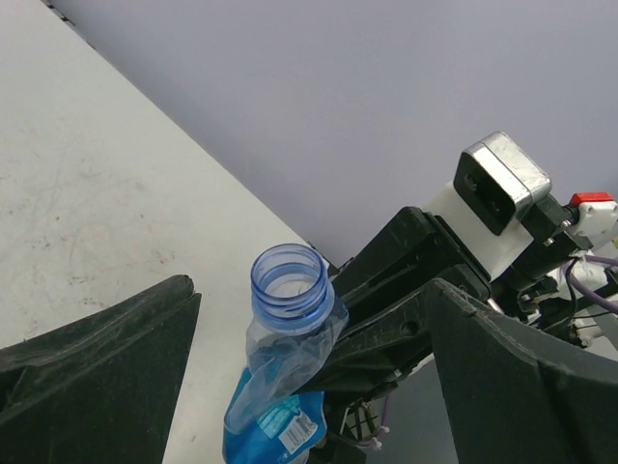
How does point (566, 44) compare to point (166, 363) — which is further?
point (566, 44)

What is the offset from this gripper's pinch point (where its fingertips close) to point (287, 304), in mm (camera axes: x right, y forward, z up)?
(-8, 4, -8)

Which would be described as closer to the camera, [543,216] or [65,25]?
[543,216]

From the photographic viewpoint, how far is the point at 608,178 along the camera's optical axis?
2.274 ft

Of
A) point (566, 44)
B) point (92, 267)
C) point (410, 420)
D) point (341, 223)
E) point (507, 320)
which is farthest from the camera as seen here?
point (341, 223)

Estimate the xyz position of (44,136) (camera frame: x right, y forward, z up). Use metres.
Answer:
(-0.348, 0.559, 0.125)

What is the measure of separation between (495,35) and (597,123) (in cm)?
22.2

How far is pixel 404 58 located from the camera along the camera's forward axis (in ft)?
2.14

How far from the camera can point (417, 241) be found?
0.23m

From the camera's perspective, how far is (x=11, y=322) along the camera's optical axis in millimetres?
407

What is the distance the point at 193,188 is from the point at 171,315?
1.922 ft

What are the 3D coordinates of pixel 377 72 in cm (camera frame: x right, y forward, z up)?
(11.0, 67.4, 25.7)

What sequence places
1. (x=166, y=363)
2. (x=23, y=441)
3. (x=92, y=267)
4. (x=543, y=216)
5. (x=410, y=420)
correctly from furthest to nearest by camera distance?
1. (x=410, y=420)
2. (x=92, y=267)
3. (x=543, y=216)
4. (x=166, y=363)
5. (x=23, y=441)

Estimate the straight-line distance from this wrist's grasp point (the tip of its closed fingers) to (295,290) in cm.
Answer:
1.2

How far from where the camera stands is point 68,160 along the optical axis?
1.834 ft

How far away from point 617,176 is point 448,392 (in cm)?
76.2

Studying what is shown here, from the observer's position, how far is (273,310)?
15.5cm

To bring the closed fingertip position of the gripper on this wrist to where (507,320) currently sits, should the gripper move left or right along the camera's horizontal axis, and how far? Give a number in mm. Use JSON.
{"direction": "right", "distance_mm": 48}

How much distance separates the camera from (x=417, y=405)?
724 mm

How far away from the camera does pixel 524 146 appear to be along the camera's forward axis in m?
0.69

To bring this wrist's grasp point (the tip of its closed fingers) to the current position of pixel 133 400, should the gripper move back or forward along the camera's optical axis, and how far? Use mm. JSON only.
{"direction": "back", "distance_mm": 47}

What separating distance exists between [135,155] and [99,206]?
129 millimetres

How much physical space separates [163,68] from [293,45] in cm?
25.3

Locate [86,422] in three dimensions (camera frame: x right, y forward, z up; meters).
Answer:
(-0.044, 0.083, -0.038)

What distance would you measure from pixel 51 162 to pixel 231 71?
13.26 inches

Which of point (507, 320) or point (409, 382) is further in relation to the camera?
point (409, 382)

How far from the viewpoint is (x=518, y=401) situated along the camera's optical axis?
0.07 m
